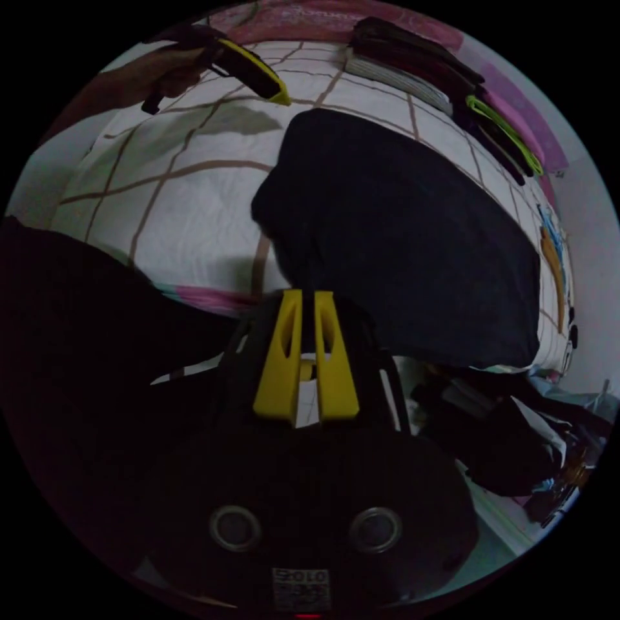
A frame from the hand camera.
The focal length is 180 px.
1. Check if the spot at pixel (451, 401) is closer to camera than the spot at pixel (161, 282).
no
2. How far off is the spot at pixel (161, 282) from the spot at pixel (451, 401), in centimetres?
93.4 cm
